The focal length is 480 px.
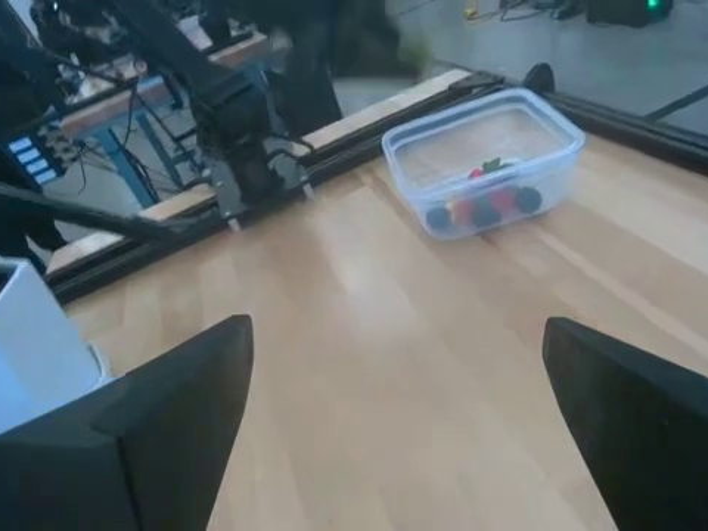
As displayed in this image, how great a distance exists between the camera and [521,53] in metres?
3.253

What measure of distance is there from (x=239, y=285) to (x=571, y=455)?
14.59 inches

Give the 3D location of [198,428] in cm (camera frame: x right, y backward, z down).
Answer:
(-2.6, -7.8, 2.7)

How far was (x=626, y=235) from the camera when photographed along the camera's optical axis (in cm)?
40.0

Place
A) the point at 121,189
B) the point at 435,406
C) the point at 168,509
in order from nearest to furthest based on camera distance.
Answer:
the point at 168,509 < the point at 435,406 < the point at 121,189

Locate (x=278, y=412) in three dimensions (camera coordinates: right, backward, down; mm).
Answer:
(-60, -375, 115)

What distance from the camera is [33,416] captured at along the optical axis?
0.385 meters

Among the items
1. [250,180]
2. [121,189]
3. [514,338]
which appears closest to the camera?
[514,338]

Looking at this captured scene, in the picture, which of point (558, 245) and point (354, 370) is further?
point (558, 245)

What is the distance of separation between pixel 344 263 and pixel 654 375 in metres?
0.429

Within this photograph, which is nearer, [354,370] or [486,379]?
[486,379]

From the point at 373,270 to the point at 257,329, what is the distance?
0.127 metres

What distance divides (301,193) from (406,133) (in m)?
0.176

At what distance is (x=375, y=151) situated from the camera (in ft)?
2.204

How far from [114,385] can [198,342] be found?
0.019 m

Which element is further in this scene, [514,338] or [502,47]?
[502,47]

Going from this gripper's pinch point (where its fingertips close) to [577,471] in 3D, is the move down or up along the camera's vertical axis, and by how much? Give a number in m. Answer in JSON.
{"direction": "down", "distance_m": 0.100}

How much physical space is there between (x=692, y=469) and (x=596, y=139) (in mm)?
543

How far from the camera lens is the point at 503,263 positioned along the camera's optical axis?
1.386 ft

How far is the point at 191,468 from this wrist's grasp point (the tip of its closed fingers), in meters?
0.053

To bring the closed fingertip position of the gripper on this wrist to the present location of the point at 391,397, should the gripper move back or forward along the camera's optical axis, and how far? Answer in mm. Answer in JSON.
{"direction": "forward", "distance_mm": 242}

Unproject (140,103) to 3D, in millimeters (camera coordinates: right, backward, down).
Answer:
(-835, -1865, -633)

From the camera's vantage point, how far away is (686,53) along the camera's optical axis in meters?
2.486

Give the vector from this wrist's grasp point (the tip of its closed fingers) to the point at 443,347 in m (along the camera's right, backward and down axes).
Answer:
(0.057, -0.263, 0.046)

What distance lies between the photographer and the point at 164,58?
22.34 inches

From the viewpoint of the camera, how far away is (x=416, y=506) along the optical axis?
0.285m

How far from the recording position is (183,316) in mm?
521
